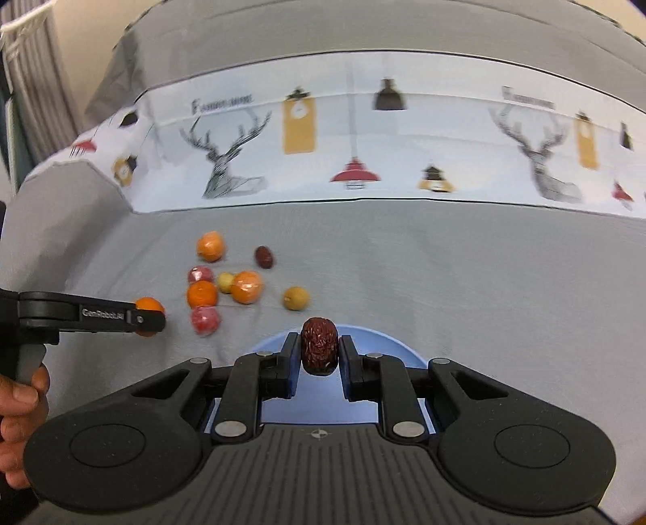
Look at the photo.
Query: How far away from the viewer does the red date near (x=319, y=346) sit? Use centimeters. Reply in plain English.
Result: The red date near (x=319, y=346) is at a depth of 13.3 centimeters.
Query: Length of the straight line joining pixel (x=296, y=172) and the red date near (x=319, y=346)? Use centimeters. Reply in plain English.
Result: The distance of pixel (x=296, y=172) from the red date near (x=319, y=346) is about 44.3 centimeters.
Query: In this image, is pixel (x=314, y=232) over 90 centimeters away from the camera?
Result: Nope
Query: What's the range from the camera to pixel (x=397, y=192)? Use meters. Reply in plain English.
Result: The camera is separated from pixel (x=397, y=192) by 0.467 meters.
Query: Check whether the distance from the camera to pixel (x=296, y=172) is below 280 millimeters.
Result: Nope
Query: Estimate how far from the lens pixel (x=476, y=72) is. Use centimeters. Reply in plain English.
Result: In camera coordinates, pixel (x=476, y=72) has a depth of 42.5 centimeters.
